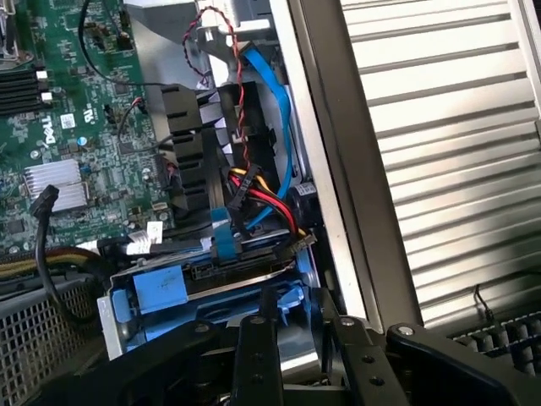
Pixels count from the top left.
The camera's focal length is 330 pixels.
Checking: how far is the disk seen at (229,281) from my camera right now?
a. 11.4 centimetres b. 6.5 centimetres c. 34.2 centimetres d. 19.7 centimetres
d. 19.7 centimetres
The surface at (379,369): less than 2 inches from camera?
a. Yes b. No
b. No
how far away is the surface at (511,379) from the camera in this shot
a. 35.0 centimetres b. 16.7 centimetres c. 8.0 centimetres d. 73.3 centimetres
c. 8.0 centimetres
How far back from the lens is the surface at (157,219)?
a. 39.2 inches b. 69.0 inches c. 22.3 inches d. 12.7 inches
d. 12.7 inches
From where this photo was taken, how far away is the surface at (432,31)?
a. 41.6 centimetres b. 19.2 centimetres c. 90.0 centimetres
a. 41.6 centimetres
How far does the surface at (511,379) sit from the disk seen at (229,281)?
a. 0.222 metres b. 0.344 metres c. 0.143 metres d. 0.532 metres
c. 0.143 metres
